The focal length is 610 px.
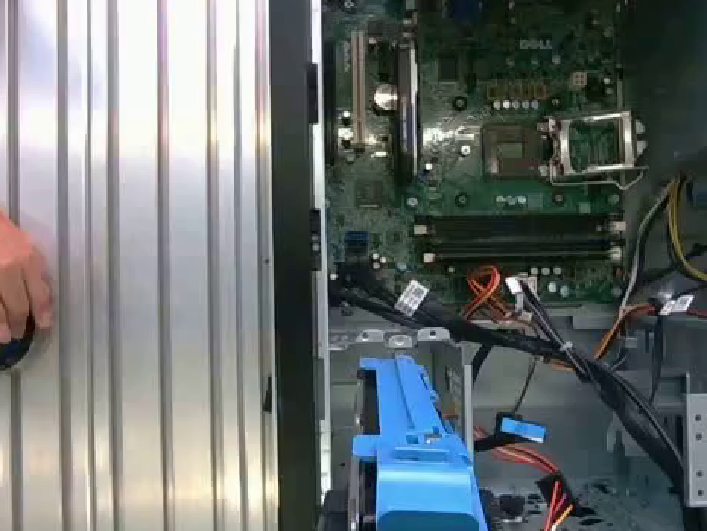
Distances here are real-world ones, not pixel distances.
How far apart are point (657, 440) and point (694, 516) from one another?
0.147 ft

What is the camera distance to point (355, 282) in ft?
1.390

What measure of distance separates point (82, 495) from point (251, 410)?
14.9cm

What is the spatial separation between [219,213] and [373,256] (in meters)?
0.129

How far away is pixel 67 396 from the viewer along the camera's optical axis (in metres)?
0.479

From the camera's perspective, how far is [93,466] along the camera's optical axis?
0.477 meters

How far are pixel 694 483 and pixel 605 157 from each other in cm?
25.1

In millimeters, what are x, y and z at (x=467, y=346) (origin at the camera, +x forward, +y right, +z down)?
(451, 86, 61)

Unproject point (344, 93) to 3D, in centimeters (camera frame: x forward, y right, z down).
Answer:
(46.4, -0.7, -13.1)

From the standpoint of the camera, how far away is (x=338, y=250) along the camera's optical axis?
1.513 feet

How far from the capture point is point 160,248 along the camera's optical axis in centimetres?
48.4

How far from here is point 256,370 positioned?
0.478m

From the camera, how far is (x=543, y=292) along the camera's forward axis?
1.502ft

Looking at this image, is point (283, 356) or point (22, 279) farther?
point (22, 279)

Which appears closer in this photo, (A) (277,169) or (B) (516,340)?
(A) (277,169)

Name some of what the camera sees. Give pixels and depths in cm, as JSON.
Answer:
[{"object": "blue-framed disk", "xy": [414, 440], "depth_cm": 13.2}]

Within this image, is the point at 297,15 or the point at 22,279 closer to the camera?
the point at 297,15

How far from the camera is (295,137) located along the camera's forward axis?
1.010 feet
